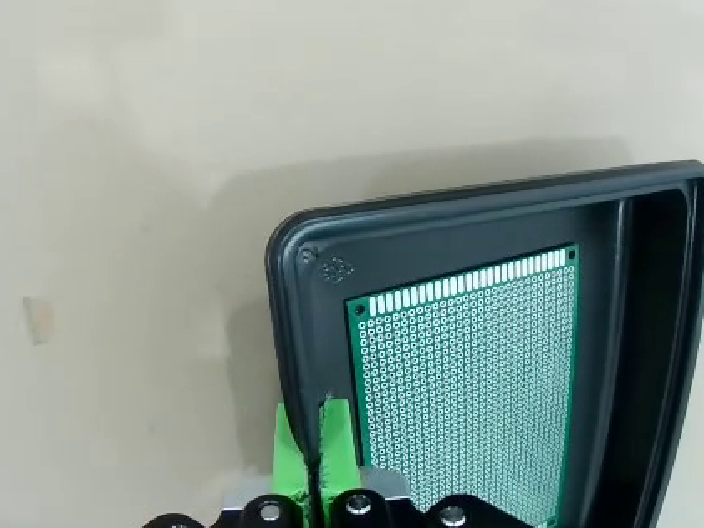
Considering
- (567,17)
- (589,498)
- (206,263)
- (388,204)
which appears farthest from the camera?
(589,498)

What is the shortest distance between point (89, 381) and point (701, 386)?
24.3 cm

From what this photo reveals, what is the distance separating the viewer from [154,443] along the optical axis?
0.493 feet

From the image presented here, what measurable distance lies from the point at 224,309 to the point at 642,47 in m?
0.157

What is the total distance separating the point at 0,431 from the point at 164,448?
0.045 metres

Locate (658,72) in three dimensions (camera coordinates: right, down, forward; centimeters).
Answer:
(10.6, -6.5, 18.3)

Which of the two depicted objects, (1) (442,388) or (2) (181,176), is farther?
(1) (442,388)

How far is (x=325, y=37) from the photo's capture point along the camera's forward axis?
0.141 metres

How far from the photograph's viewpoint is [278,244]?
0.370 ft

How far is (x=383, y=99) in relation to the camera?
0.150 m

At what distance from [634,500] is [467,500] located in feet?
0.379

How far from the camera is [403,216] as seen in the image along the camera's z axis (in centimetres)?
11.9

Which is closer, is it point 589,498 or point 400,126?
point 400,126

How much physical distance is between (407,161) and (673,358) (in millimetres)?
99

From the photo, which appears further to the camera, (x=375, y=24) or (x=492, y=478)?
(x=492, y=478)

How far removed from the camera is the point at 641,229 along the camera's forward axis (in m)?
0.168

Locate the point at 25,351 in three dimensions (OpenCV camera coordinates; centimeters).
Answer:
(-8.0, 2.2, 13.2)

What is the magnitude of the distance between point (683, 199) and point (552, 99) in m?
0.048

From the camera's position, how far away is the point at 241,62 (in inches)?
5.31

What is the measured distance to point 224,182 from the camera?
0.462ft

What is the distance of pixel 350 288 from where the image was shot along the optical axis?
14.3 cm

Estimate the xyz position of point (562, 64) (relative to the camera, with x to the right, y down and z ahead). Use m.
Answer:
(0.064, -0.060, 0.167)

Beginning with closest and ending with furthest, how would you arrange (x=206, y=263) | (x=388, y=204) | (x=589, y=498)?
(x=388, y=204), (x=206, y=263), (x=589, y=498)
